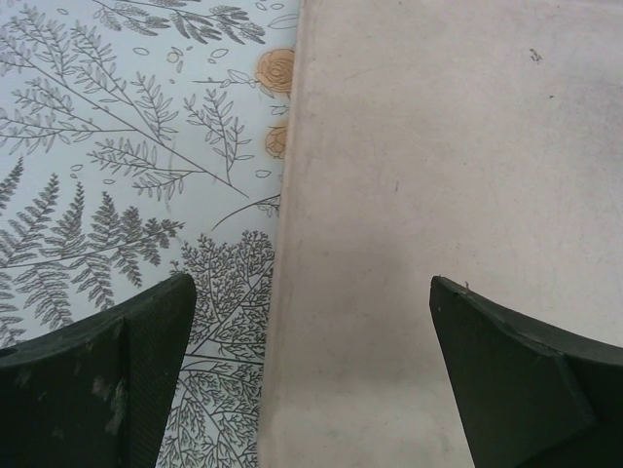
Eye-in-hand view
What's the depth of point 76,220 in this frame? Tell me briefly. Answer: Estimated at 17.2 cm.
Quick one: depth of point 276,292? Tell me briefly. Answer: Estimated at 16.4 cm.
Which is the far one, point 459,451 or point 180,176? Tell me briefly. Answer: point 180,176
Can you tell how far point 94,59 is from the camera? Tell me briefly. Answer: It's about 19.1 cm away.
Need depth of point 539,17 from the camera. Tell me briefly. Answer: Roughly 21.0 cm.
